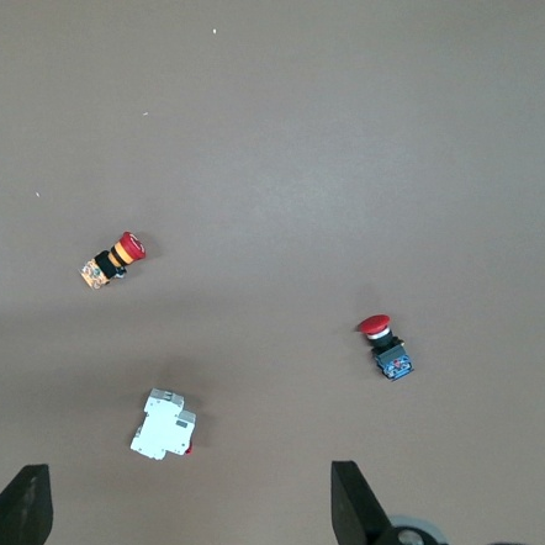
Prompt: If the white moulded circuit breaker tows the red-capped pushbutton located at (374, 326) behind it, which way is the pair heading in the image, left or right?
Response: left

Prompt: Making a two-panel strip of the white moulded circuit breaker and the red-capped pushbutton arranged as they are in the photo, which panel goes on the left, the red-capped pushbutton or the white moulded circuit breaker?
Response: the white moulded circuit breaker

